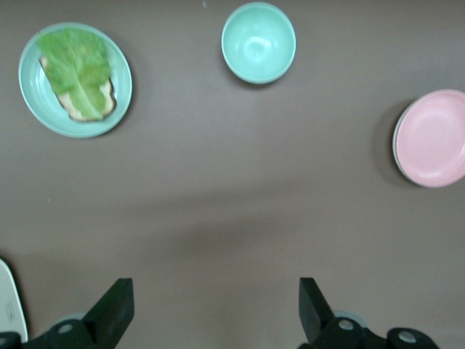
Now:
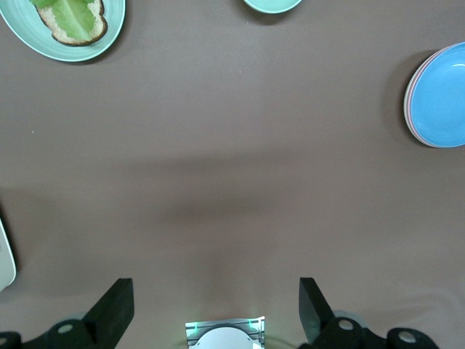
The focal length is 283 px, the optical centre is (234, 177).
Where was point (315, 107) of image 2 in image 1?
[310, 158]
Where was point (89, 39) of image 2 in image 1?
[101, 116]
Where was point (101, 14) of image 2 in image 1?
[111, 95]
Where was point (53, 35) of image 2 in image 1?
[69, 115]
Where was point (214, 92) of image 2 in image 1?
[215, 152]
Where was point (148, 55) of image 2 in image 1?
[153, 125]
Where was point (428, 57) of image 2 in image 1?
[409, 105]
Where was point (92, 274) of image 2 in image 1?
hidden
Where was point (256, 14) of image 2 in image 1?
[248, 83]
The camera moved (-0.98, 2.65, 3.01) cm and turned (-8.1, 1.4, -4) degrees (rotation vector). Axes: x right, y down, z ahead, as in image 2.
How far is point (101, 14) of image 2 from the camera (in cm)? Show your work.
Match in image 1: (111, 95)
Lens distortion: small
Corrected for the turn = (111, 95) rotated by (8.1, -1.4, 4) degrees = (103, 39)
Shift in y = 39 - 14 = 25 px
Pixels from centre = 39 - 177 = -138 px
Depth = (focal length × move down - pixels from centre × move ahead) / shift = (283 × 2.65 - (-138) × 3.01) / 25 = (749.95 - (-415.38)) / 25 = 1165.33 / 25 = 46.6 cm
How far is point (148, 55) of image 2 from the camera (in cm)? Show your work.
Match in image 1: (153, 125)
Lens distortion: small
Corrected for the turn = (153, 125) rotated by (8.1, -1.4, 4) degrees = (148, 76)
Shift in y = 76 - 55 = 21 px
Pixels from centre = 76 - 177 = -101 px
Depth = (focal length × move down - pixels from centre × move ahead) / shift = (283 × 2.65 - (-101) × 3.01) / 21 = (749.95 - (-304.01)) / 21 = 1053.96 / 21 = 50.2 cm
